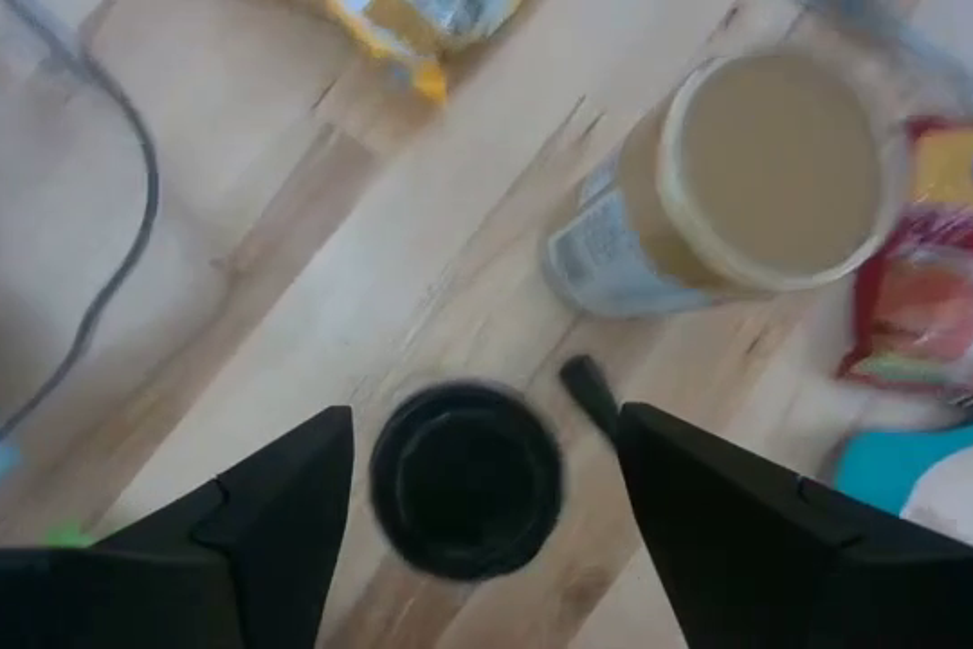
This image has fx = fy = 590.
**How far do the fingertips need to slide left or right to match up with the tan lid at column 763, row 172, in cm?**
right by 6.3

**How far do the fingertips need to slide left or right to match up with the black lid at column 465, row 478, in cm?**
left by 0.5

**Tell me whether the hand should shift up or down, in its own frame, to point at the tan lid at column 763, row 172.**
up

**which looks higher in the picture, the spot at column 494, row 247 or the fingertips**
the spot at column 494, row 247

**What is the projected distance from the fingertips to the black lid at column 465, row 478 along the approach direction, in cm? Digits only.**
1.2

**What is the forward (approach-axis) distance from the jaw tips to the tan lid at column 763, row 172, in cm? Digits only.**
4.0

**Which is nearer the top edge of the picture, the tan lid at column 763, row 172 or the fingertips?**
the tan lid at column 763, row 172

